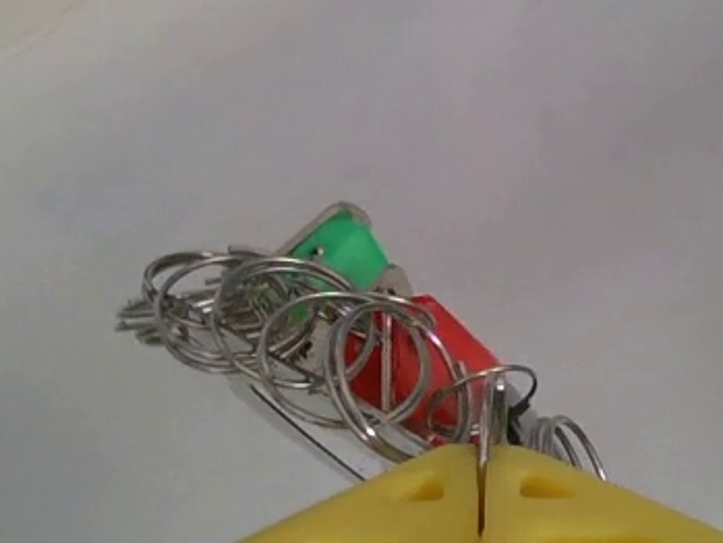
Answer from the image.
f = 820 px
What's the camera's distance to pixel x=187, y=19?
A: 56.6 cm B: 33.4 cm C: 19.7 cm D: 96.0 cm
A: 56.6 cm
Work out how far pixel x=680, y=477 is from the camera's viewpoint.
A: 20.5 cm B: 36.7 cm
B: 36.7 cm
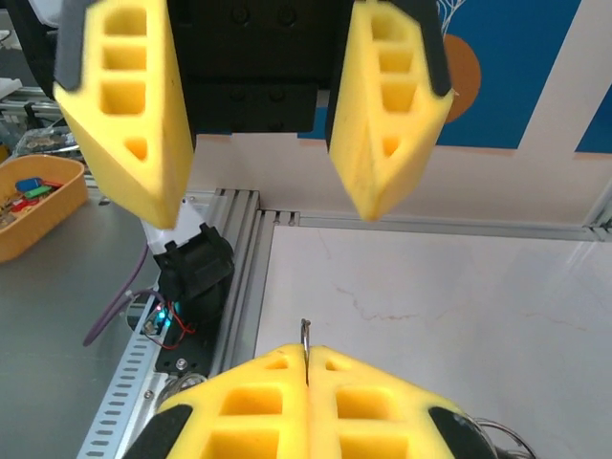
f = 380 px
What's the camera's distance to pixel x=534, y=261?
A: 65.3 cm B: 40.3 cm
A: 65.3 cm
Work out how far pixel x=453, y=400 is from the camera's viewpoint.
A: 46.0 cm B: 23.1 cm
A: 46.0 cm
